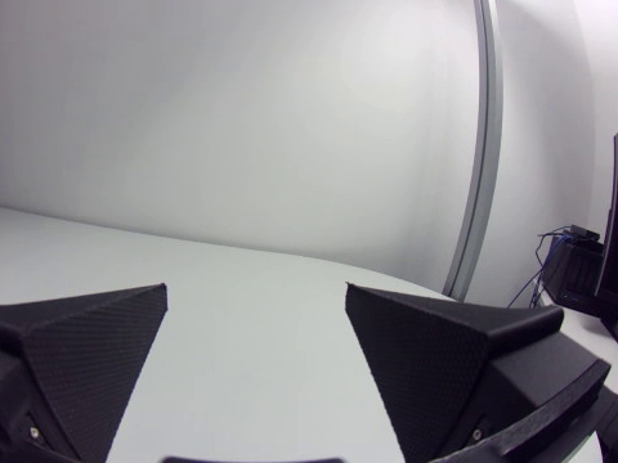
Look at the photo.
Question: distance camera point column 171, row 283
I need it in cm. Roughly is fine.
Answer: 49 cm.

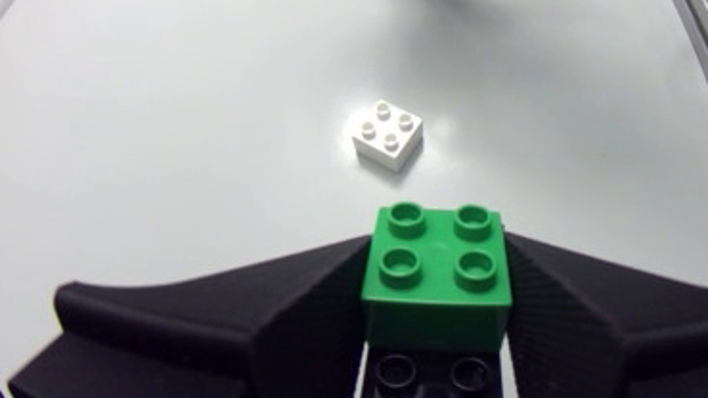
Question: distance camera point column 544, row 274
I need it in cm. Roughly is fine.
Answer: 7 cm.

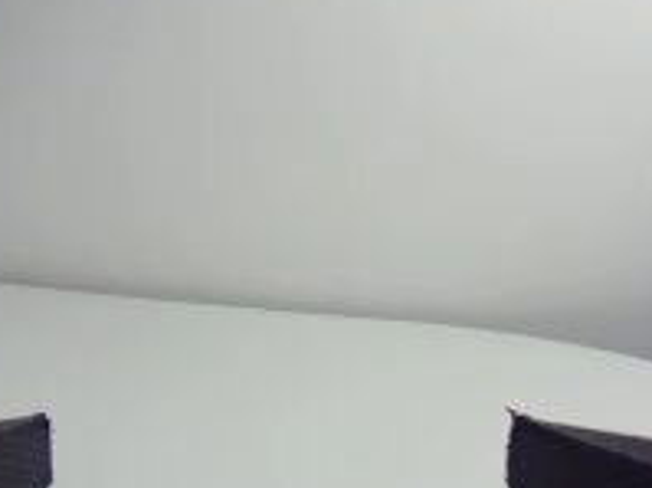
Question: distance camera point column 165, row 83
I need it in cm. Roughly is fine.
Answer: 75 cm.

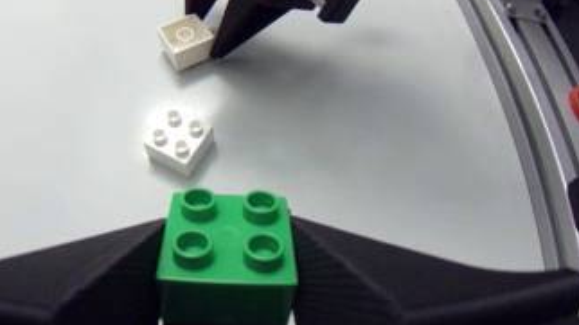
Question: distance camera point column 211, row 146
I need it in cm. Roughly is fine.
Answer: 26 cm.

